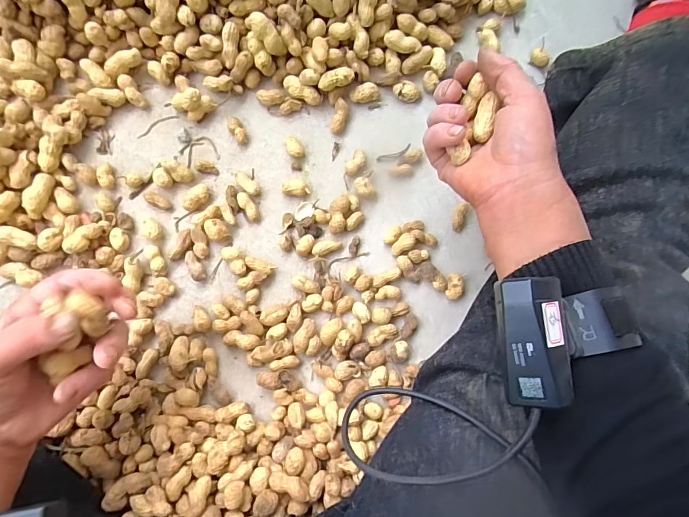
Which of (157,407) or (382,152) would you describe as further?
(382,152)

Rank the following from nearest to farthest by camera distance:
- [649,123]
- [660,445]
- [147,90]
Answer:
[660,445] → [649,123] → [147,90]

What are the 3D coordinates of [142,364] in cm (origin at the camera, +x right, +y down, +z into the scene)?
(-17.6, 9.2, 35.7)

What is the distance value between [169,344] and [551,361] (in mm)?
301

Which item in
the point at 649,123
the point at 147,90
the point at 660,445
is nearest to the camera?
the point at 660,445

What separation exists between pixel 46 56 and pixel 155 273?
223 mm

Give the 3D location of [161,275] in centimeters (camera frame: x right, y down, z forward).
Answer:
(-16.6, 1.5, 37.3)

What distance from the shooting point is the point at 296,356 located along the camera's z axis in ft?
1.218

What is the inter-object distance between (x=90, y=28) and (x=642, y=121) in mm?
480

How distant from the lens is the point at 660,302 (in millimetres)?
281

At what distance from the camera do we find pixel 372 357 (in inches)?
14.70

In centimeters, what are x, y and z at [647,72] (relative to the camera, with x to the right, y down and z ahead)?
(26.3, -16.1, 35.6)

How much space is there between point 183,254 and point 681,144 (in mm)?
432

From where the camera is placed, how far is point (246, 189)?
1.253 feet

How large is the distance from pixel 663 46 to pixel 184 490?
0.557m

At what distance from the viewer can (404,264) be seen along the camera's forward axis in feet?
1.260

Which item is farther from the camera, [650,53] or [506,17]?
[506,17]

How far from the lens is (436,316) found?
1.291ft

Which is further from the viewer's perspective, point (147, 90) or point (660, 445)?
point (147, 90)

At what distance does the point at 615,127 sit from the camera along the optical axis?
0.347 meters

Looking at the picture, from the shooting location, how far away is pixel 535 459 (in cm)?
27.1

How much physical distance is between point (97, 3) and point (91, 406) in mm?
350

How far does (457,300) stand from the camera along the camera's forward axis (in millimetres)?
391
